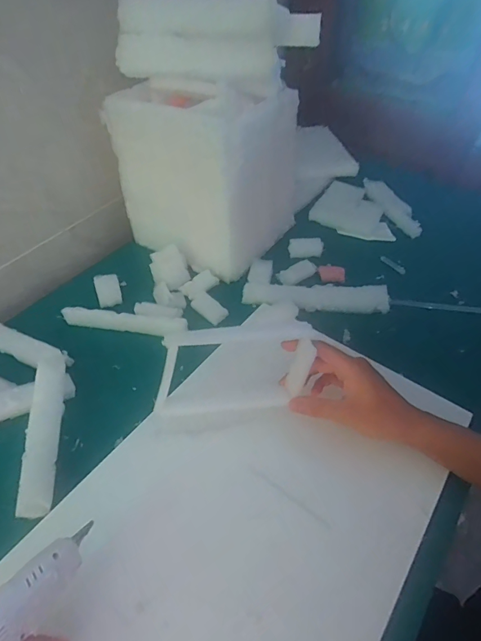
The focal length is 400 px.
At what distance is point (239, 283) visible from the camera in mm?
624

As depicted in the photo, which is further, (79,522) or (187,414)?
(187,414)

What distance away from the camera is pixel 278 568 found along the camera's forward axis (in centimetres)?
36.9

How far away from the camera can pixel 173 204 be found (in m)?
0.593

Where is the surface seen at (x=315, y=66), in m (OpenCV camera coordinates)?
(0.191, -0.645, 1.014)

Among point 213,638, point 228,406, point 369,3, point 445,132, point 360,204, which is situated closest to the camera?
point 213,638

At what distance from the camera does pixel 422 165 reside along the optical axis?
1072 mm

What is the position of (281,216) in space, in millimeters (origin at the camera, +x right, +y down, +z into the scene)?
(69, -176, 674)

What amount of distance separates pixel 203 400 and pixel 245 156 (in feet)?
1.041

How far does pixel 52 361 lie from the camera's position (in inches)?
18.66

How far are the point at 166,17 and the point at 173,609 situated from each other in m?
0.606

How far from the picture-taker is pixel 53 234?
2.085ft

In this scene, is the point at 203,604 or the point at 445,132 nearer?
the point at 203,604

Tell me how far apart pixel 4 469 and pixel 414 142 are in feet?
3.801

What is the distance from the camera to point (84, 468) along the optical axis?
431mm

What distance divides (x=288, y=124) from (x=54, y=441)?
519mm

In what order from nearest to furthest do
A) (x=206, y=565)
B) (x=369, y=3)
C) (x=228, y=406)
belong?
(x=206, y=565) < (x=228, y=406) < (x=369, y=3)

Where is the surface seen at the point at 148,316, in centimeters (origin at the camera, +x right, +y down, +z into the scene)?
(-12.9, -0.5, 56.0)

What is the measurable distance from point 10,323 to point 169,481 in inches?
12.97

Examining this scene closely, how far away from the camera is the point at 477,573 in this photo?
3.336ft

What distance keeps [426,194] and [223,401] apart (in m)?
0.940

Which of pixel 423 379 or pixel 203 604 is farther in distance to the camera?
pixel 423 379

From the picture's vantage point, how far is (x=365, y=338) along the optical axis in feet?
1.840
